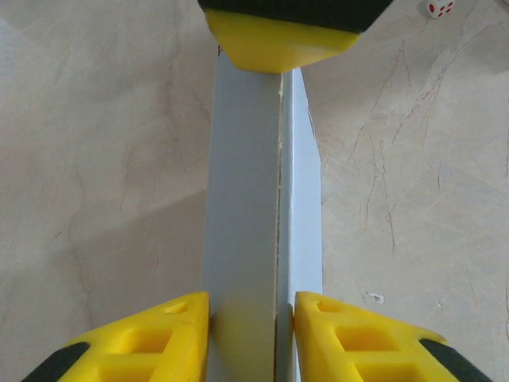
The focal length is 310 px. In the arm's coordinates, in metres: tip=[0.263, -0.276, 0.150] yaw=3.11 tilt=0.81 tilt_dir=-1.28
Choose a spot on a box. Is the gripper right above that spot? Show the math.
Box: at (242, 175)
Going straight down, the gripper lands at: (252, 310)
Offset right in the picture ≈ -0.001 m
Offset up in the picture ≈ 0.041 m
Picture right, in the arm's axes = (cos(yaw), sin(yaw)) = (cos(3.11), sin(3.11)) = (-1.000, 0.032)
Picture up, in the arm's axes = (-sin(yaw), cos(yaw)) = (-0.032, -1.000)
Move = offset right * picture right + offset up * picture up = -0.001 * (-1.000, 0.032) + 0.041 * (-0.032, -1.000) = (0.000, -0.041) m
Target = tip + move = (0.263, -0.276) + (0.000, -0.041) = (0.263, -0.317) m
Length of the move = sqrt(0.000^2 + (-0.041)^2) = 0.041 m
Lined up (within 0.02 m)? 0.041 >= 0.02, so no
